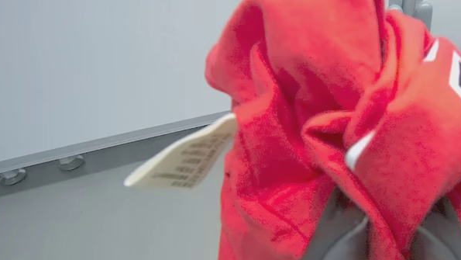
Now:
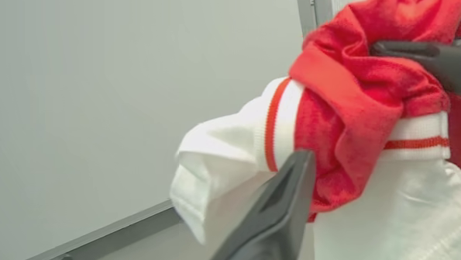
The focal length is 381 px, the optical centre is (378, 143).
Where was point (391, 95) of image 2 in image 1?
moved
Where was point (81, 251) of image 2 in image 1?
[96, 154]
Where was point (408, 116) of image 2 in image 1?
moved
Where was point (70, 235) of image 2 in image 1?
[85, 136]
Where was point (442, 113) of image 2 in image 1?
moved
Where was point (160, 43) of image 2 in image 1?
out of view
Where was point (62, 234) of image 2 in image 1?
[76, 133]
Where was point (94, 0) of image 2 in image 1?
out of view
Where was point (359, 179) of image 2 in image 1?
moved
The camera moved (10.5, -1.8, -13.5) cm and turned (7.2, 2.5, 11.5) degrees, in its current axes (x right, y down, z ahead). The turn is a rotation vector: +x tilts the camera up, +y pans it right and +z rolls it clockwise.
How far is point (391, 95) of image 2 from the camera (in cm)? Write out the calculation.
In image 1: it moved, so can't triangulate
Depth ≈ 13.5 cm
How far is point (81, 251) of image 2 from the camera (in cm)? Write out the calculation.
In image 1: (96, 154)
Lens distortion: too large to triangulate
Depth ≈ 76.8 cm
